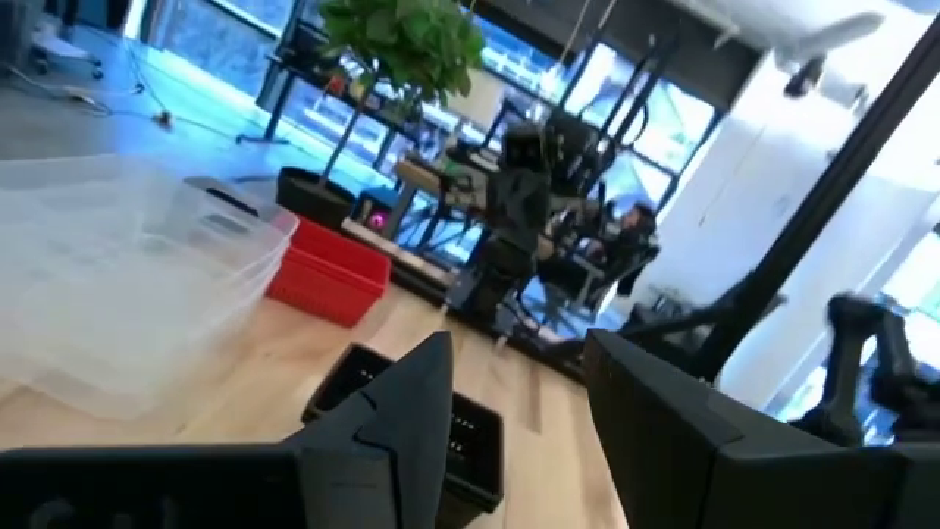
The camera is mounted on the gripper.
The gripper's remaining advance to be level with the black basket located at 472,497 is 16.6 centimetres.
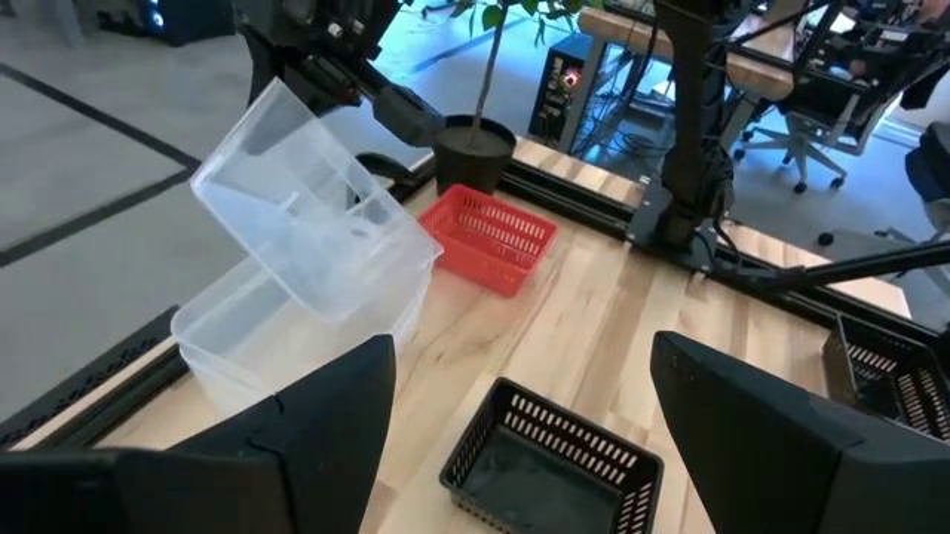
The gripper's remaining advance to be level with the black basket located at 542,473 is 24.3 centimetres.
